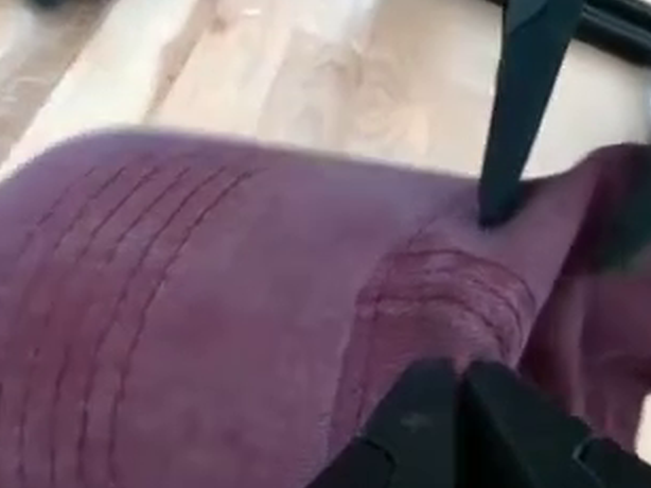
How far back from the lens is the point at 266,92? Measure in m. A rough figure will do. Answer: around 0.39 m
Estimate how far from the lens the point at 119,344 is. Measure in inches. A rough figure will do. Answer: around 5 in
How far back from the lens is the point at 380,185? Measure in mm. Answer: around 136 mm
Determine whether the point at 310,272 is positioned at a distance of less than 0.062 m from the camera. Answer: no
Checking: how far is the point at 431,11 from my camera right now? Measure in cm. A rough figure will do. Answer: around 50 cm
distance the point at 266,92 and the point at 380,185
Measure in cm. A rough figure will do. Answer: around 27 cm
